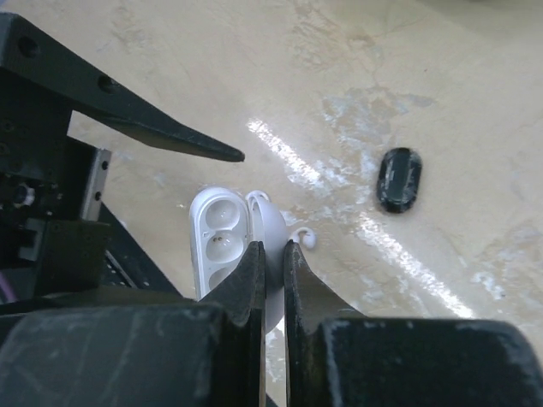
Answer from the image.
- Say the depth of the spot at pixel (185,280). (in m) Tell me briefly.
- Relative to the camera, the spot at pixel (185,280) sits at a depth of 0.37 m.
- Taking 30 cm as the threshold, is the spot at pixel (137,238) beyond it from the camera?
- Yes.
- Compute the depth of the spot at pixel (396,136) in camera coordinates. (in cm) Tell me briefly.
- Looking through the camera, the spot at pixel (396,136) is about 35 cm away.
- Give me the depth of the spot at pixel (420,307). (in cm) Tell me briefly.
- From the viewpoint of this photo, the spot at pixel (420,307) is 31 cm away.
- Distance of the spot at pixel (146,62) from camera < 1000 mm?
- Yes.
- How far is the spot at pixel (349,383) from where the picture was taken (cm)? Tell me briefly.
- The camera is separated from the spot at pixel (349,383) by 3 cm.
